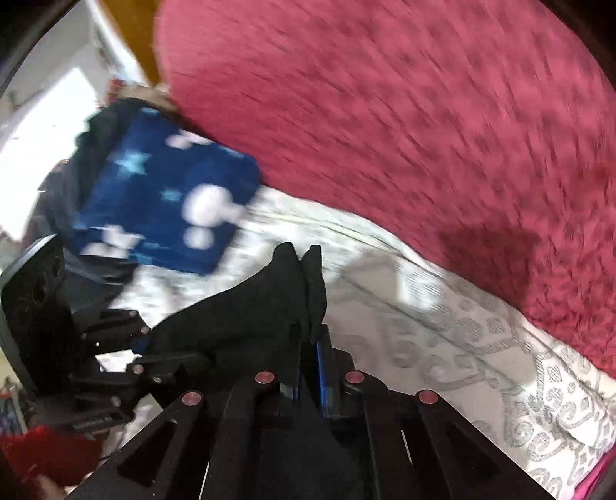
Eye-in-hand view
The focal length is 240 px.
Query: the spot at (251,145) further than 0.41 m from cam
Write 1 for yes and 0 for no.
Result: 0
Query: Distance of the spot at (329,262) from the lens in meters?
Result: 0.254
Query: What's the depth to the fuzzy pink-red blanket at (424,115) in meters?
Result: 0.120
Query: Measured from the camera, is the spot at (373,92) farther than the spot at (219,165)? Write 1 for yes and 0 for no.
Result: 0
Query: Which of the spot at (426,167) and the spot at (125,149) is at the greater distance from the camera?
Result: spot at (125,149)
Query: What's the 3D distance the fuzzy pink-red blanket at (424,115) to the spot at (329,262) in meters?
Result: 0.174
